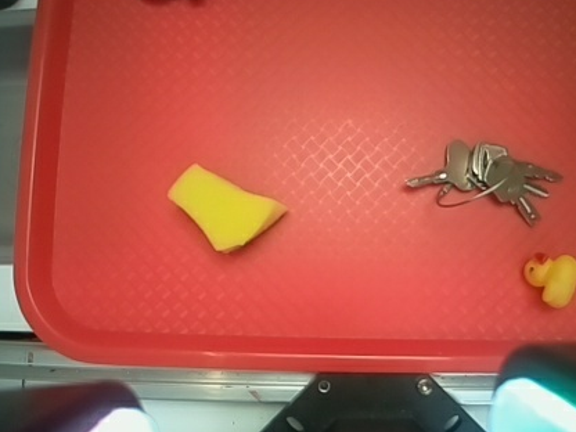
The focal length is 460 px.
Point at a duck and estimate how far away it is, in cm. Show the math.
Position in the image: (557, 273)
Opposite edges: (549, 306), (552, 259)
Span in pixels = sqrt((552 - 549)^2 + (306 - 259)^2) = 47 px
Physical span: about 2.8 cm
Depth = focal length * physical span / span in pixels = 460 * 2.8 / 47 = 27.4 cm
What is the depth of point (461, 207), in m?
0.292
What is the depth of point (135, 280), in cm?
28.7
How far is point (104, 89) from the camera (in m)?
0.295
